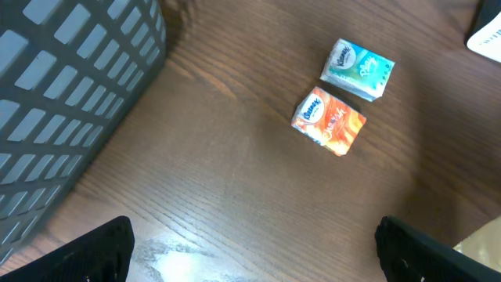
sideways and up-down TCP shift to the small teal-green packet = right by 12.7 cm and up by 1.5 cm
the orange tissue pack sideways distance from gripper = right by 8.7 cm
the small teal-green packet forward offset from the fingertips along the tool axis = 24.2 cm
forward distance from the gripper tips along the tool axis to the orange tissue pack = 20.8 cm
